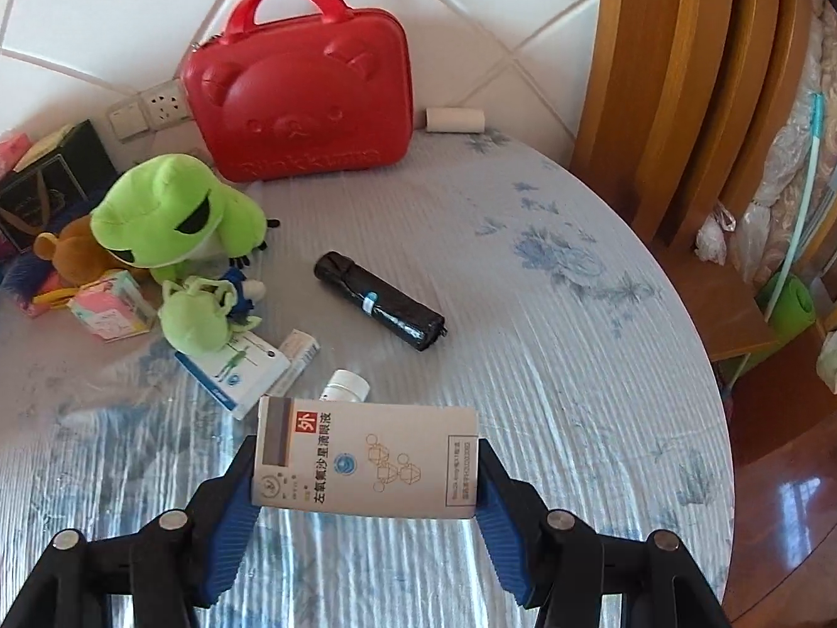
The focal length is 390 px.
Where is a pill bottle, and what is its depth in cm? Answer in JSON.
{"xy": [348, 385], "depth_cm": 32.2}
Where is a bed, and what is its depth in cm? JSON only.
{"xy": [552, 360], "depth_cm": 34.6}
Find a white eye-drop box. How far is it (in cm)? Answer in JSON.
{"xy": [364, 460], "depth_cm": 9.6}
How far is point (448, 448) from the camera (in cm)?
9.6
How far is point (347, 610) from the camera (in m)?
0.252
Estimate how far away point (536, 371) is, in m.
0.341
